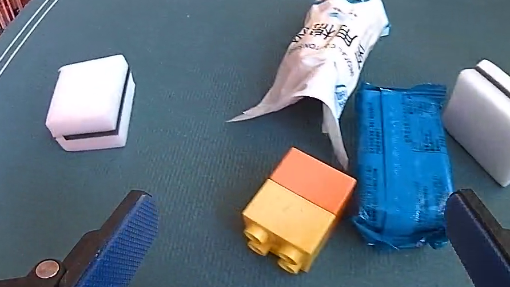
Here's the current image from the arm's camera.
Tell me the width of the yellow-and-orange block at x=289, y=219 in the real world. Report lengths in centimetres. I'd estimate 3.3 centimeters.
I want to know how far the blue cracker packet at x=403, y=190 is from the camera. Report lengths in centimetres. Close to 14.8 centimeters.
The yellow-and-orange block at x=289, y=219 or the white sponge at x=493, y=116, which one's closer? It's the yellow-and-orange block.
